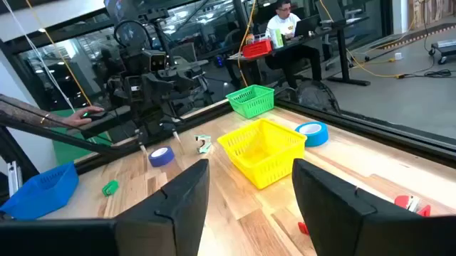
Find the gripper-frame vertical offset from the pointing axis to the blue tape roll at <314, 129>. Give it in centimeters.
11 down

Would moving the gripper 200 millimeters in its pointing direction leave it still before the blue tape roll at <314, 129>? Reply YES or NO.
YES

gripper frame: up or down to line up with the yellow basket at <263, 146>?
down

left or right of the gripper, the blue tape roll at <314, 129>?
right

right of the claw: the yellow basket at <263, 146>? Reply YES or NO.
YES

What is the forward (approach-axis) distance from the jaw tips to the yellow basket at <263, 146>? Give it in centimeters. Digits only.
36

